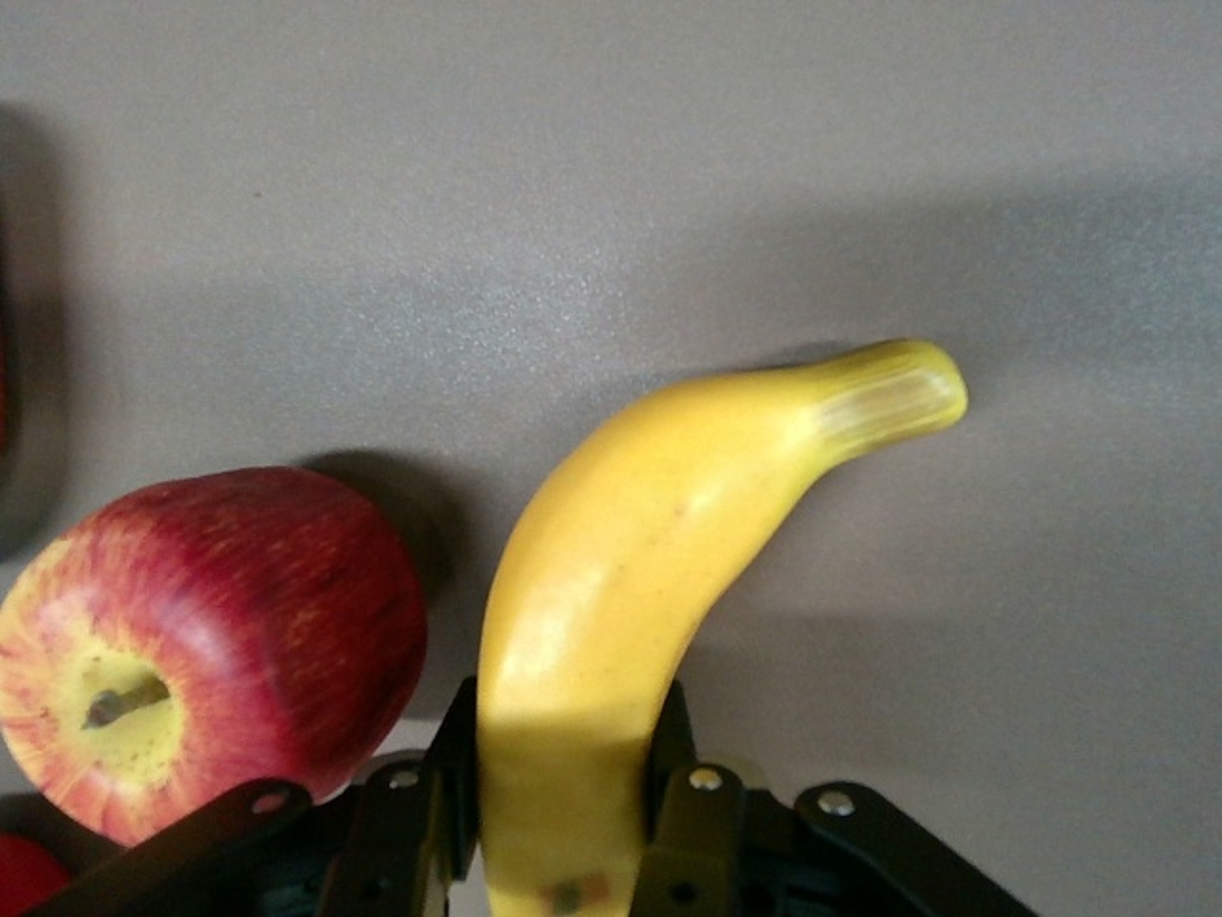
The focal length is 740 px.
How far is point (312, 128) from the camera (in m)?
0.160
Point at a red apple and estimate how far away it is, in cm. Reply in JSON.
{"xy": [218, 631], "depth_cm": 11.7}
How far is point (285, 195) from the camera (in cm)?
16.5
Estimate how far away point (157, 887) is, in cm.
9.1
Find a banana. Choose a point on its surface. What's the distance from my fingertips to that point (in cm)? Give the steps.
Where the fingertips would meet: at (570, 746), depth ≈ 16.4 cm
Banana: at (642, 526), depth ≈ 12.3 cm
Ahead = object depth − fingertip depth = 12.3 − 16.4 = -4.1 cm
Right of the fingertips ≈ 1.5 cm
Down from the fingertips ≈ -5.2 cm
Distance = √(ahead² + right² + down²) = √((-4.1)² + 1.5² + (-5.2)²) = 6.8 cm
